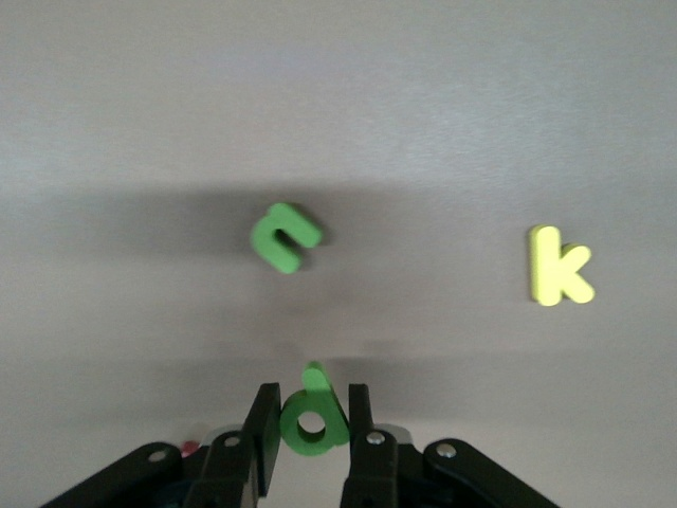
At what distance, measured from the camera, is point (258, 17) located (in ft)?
0.53

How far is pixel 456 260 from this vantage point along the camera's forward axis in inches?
6.87

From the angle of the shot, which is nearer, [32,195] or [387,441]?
[387,441]

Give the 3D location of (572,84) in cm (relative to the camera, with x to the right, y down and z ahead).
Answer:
(9.2, -6.8, 16.0)

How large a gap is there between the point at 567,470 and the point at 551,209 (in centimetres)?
12.3

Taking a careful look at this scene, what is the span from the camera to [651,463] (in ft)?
0.61

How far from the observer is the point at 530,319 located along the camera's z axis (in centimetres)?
17.7

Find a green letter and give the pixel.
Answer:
(313, 420)

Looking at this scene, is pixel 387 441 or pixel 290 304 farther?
pixel 290 304

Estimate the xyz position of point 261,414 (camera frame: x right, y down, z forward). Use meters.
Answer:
(-0.026, 0.052, 0.135)

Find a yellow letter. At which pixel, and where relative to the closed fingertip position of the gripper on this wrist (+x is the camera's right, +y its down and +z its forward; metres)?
(555,264), offset (0.098, -0.056, 0.002)

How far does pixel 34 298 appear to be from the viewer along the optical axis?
0.610 ft

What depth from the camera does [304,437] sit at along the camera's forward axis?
0.15 meters

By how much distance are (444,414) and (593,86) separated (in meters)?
0.15

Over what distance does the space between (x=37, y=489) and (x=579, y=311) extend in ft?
0.89

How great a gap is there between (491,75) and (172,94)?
0.13 metres

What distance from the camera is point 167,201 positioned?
17.5cm

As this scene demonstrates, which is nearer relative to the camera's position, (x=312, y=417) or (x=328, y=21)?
(x=328, y=21)

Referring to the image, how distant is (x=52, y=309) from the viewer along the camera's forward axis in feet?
0.61
